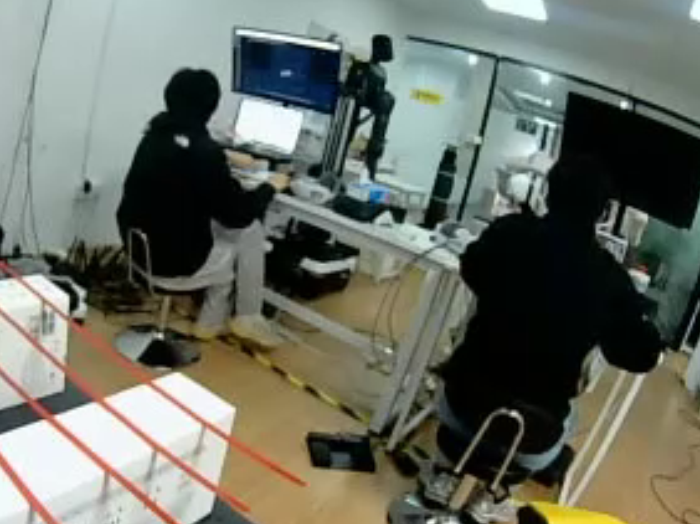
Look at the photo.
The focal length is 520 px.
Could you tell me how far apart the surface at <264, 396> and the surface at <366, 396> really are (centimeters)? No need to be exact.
approximately 50 centimeters

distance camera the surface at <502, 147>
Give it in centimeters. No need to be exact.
approximately 561 centimeters

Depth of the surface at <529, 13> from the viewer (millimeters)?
approximately 4271 millimeters

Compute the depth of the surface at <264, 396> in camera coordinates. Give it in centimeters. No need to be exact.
approximately 204 centimeters

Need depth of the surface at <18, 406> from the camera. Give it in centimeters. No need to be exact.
approximately 42 centimeters

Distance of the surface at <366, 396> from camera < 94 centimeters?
no

